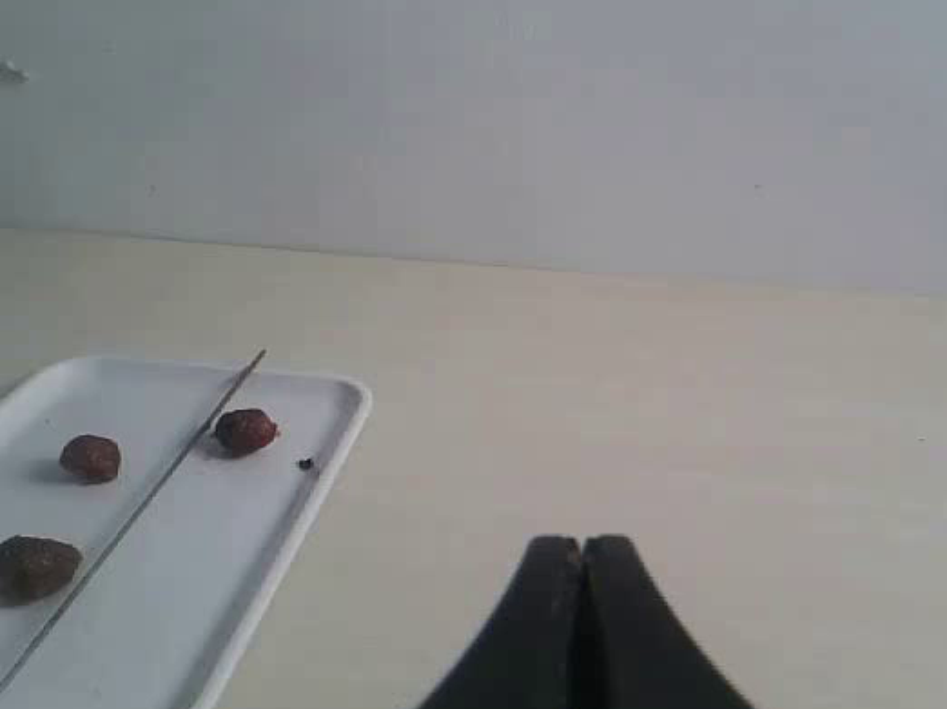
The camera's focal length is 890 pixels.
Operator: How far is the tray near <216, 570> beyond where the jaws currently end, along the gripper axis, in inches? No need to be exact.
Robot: 9
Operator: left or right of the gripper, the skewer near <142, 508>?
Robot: left
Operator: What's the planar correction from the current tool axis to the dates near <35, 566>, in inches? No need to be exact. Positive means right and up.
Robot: (-9, -5)
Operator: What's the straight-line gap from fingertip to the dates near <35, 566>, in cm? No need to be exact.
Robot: 34
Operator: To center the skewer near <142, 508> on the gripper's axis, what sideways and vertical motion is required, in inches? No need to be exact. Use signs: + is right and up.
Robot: (-8, -6)
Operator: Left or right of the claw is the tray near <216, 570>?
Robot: left
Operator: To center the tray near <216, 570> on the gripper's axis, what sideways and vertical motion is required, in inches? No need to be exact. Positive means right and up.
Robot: (-6, -6)
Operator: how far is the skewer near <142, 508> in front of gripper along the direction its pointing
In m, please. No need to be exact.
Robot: 0.28
